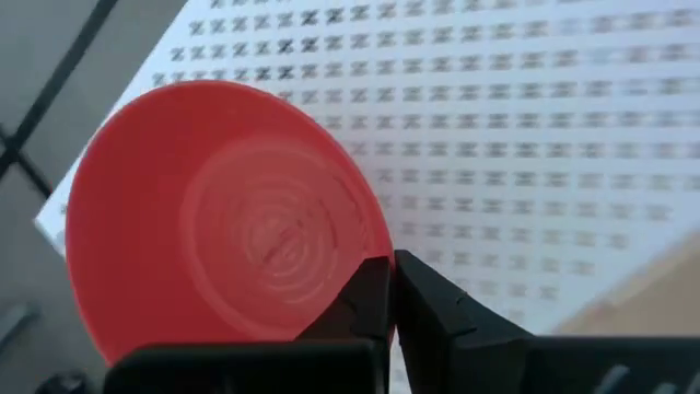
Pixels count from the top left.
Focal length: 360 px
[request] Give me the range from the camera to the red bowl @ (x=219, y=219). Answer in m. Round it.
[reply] Approx. 0.15 m.
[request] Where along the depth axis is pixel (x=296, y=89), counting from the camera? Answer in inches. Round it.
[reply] Approx. 6 in.
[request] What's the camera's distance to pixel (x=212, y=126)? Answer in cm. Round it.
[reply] Approx. 13 cm.
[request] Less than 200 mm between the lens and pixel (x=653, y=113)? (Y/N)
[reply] Y.
